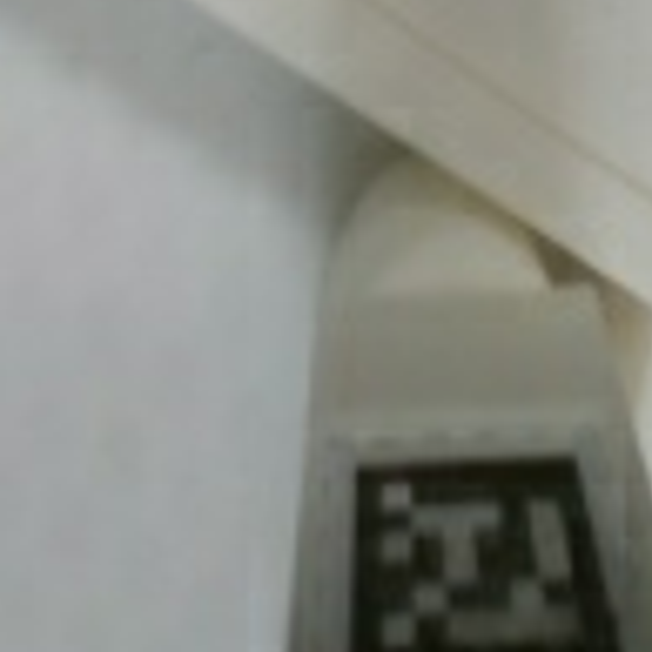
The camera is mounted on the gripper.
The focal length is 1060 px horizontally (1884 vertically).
Prompt: Need depth of the spot at <184, 43> from the camera. Answer in centimeters. Format: JSON
Response: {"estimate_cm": 14}

Prompt: What's the distance to the spot at <110, 252> from the camera position in centimeters? Format: JSON
Response: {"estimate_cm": 15}

Prompt: How far away from the viewer does the spot at <352, 171> sit in centimeters? Format: JSON
Response: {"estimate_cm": 14}

Prompt: How far is the spot at <110, 252> from the spot at <635, 110> in centimeters? Format: JSON
Response: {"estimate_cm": 7}

Prompt: What is the distance between the camera and the spot at <258, 393> in centimeters? Format: JSON
Response: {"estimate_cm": 15}

Prompt: How far off is the spot at <305, 178> from the spot at <184, 43> in centimeters? Format: JSON
Response: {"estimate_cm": 2}

